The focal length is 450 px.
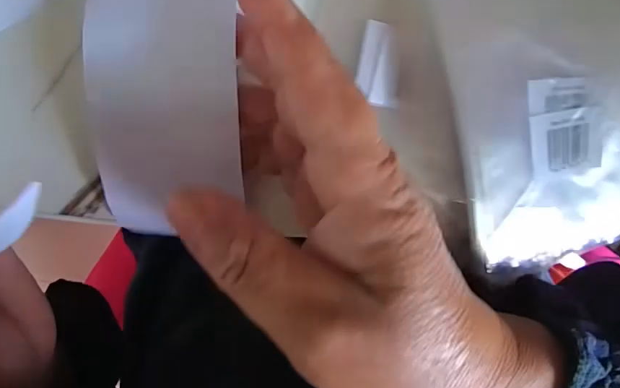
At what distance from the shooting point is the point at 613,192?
0.612 ft

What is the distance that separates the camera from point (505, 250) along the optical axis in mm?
182

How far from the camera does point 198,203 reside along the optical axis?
0.122 m

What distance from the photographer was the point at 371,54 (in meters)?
0.174

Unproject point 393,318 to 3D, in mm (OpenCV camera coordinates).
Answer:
(21, 32, 109)

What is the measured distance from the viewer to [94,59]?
5.80 inches

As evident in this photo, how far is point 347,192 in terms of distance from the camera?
0.371 feet

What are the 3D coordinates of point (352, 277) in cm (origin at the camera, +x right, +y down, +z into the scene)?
(1.1, 2.2, 11.5)

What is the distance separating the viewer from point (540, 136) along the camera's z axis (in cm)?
17.0

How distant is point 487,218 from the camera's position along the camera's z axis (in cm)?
17.6

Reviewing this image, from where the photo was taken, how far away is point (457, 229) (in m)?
0.199

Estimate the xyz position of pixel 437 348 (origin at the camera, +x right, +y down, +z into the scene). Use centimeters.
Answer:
(3.7, 4.6, 12.1)

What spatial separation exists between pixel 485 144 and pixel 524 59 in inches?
1.61
